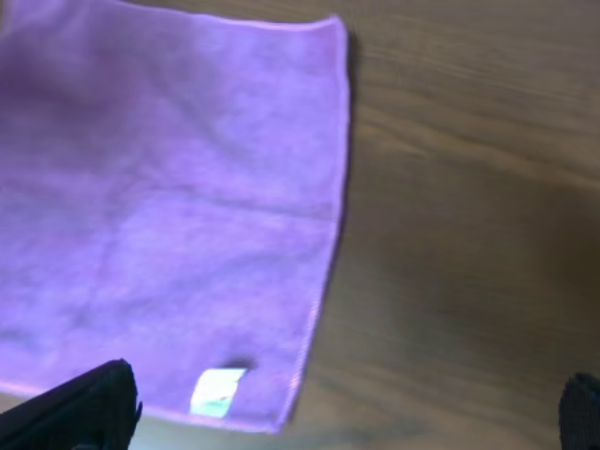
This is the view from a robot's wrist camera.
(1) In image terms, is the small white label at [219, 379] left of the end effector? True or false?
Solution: true
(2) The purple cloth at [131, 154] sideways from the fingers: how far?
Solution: 15.3cm left
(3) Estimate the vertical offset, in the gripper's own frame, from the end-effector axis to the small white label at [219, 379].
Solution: 10.9cm down
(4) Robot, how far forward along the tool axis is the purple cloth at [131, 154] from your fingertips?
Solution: 23.3cm
